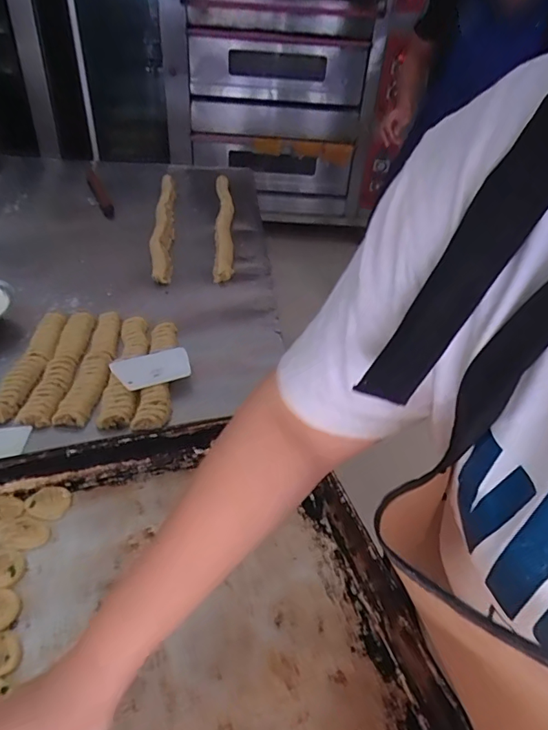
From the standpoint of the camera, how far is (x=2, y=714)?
11.48 inches

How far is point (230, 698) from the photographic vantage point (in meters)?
0.416

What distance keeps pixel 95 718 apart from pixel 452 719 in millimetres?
272

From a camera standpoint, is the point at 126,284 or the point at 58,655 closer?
the point at 58,655

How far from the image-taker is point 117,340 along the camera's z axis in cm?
93.5

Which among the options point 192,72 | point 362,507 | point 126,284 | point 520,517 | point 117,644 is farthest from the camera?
point 192,72

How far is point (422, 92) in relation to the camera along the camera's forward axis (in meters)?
1.649

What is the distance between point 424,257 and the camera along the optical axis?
240mm

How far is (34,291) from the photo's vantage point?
100.4cm

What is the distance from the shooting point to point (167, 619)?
1.095 feet

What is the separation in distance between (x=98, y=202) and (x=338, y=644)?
1301 millimetres

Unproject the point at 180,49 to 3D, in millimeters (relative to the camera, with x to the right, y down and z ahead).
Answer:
(-425, -1438, 2219)

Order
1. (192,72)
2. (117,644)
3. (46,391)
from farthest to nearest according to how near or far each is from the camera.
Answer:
(192,72)
(46,391)
(117,644)

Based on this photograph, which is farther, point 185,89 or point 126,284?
point 185,89

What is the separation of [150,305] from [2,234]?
0.520 metres

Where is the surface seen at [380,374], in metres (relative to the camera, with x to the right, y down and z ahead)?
(0.059, 0.005, 0.268)

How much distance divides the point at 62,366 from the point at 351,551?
588 millimetres

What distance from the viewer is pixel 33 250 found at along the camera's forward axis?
130.3cm

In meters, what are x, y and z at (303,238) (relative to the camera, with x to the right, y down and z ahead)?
(0.164, -0.703, 2.713)

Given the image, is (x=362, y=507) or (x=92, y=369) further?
(x=92, y=369)

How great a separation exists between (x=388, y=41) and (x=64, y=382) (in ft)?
7.512

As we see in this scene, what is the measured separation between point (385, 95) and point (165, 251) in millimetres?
1806

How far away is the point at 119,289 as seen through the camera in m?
1.109
